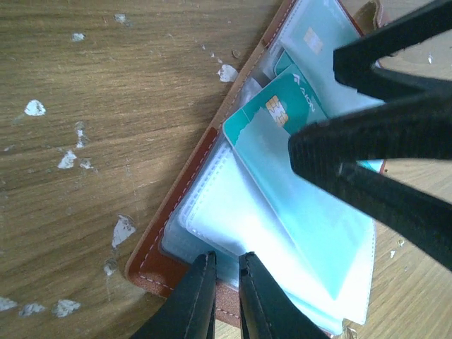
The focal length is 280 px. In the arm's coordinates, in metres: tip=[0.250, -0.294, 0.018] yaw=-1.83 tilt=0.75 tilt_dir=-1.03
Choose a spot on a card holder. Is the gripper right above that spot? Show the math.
Card holder: pixel (152, 271)
Going straight down, the gripper lands at: (227, 271)
Gap right in the image ≈ -0.025 m
Gap up in the image ≈ 0.003 m
Image right, in the arm's axes = (cos(yaw), sin(yaw)) = (cos(-1.83), sin(-1.83)) = (-0.256, -0.967)
Image up, in the arm's axes = (-sin(yaw), cos(yaw)) = (0.967, -0.256)
Move = gap right × image right + gap up × image up = -0.025 × (-0.256, -0.967) + 0.003 × (0.967, -0.256) = (0.009, 0.023) m
New position = tip + move = (0.250, -0.294) + (0.009, 0.023) = (0.259, -0.271) m
Distance to move = √(0.009² + 0.023²) = 0.025 m
Lined up (within 0.02 m)? 0.025 ≥ 0.02, so no
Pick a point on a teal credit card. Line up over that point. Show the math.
Teal credit card: pixel (325, 229)
Going straight down, the gripper lands at: (227, 271)
Gap right in the image ≈ 0.045 m
Gap up in the image ≈ 0.011 m
Image right, in the arm's axes = (cos(yaw), sin(yaw)) = (cos(-1.83), sin(-1.83)) = (-0.256, -0.967)
Image up, in the arm's axes = (-sin(yaw), cos(yaw)) = (0.967, -0.256)
Move = gap right × image right + gap up × image up = 0.045 × (-0.256, -0.967) + 0.011 × (0.967, -0.256) = (-0.001, -0.046) m
New position = tip + move = (0.250, -0.294) + (-0.001, -0.046) = (0.249, -0.340) m
Distance to move = √((-0.001)² + (-0.046)²) = 0.046 m
Lined up before the move (within 0.02 m)? 0.046 ≥ 0.02, so no
